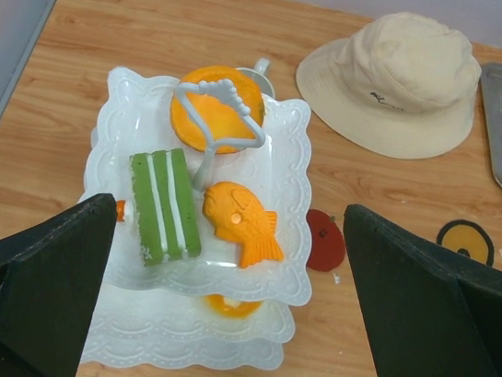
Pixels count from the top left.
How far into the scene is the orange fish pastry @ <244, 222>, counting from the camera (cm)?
24.6 cm.

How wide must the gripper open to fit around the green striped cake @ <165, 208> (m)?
0.033 m.

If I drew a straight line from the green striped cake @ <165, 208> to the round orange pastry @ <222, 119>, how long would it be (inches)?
2.6 in.

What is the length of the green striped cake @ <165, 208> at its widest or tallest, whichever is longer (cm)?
6.5 cm.

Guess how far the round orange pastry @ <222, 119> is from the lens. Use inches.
9.9 in.

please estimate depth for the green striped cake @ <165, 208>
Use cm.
22.8 cm.

